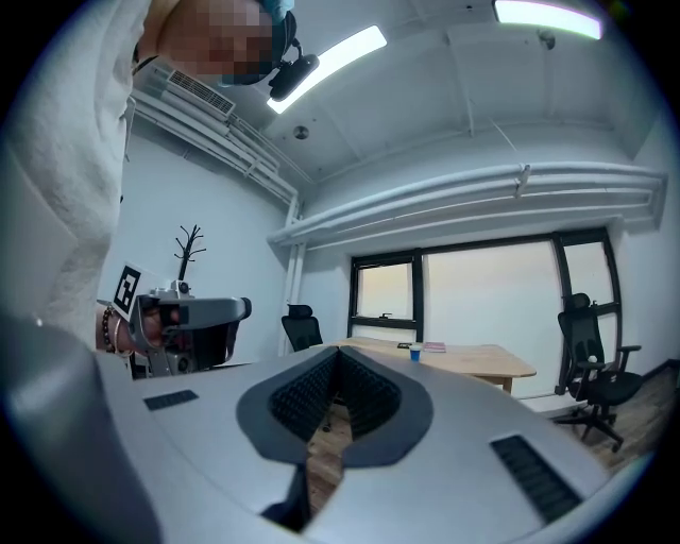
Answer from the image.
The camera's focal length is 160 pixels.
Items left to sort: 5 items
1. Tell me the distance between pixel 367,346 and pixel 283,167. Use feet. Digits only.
9.6
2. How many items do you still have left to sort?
5 items
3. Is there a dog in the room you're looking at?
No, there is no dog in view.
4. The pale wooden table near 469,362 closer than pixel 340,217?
yes
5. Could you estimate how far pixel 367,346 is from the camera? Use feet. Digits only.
4.1
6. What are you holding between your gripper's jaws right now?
Nothing
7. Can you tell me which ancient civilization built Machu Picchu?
The Inca
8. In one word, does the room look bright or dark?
Bright
